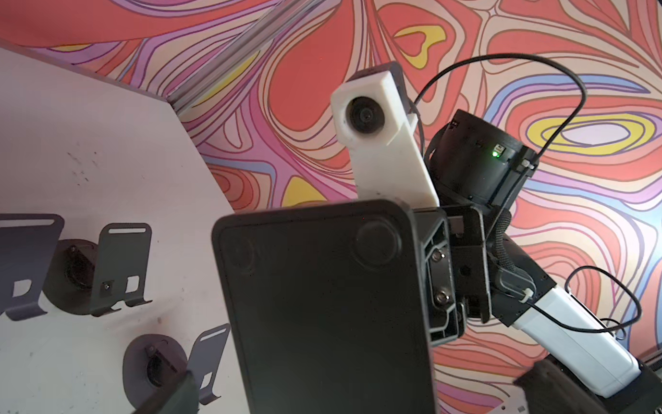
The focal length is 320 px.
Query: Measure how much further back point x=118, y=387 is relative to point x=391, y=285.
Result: Roughly 23.9 cm
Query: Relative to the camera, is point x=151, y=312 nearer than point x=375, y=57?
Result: Yes
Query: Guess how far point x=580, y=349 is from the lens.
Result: Roughly 33.0 cm
